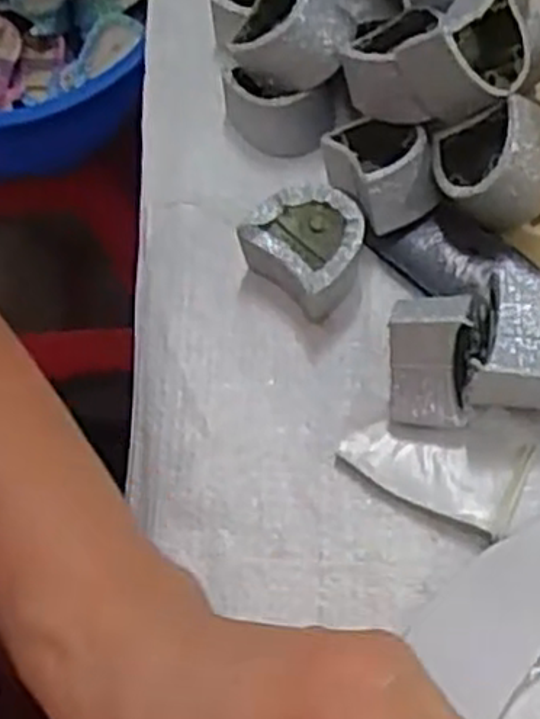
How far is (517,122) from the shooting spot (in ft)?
1.274

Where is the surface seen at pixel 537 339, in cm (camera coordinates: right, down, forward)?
(10.3, -0.8, 36.1)

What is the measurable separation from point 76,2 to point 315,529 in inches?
19.22

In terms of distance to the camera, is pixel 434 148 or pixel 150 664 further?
pixel 434 148

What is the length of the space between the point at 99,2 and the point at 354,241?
0.405m

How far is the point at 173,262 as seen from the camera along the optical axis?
17.75 inches

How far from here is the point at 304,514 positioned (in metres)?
0.393

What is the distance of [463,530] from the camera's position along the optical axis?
377mm

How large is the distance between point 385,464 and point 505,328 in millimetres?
73

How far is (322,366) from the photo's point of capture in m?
0.419

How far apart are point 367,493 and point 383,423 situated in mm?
29

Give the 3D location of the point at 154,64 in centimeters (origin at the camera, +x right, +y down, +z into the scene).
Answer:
(-5.9, -15.4, 50.4)

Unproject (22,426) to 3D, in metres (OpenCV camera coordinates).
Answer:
(-0.077, 0.021, 0.309)

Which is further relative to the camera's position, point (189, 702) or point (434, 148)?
point (434, 148)

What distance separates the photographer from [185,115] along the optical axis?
492 mm

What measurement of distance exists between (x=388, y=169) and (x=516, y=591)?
0.594 ft

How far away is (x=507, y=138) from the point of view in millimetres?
390

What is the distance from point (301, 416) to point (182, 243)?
105 mm

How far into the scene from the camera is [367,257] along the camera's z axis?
43.3 cm

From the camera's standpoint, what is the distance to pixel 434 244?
43.2 cm
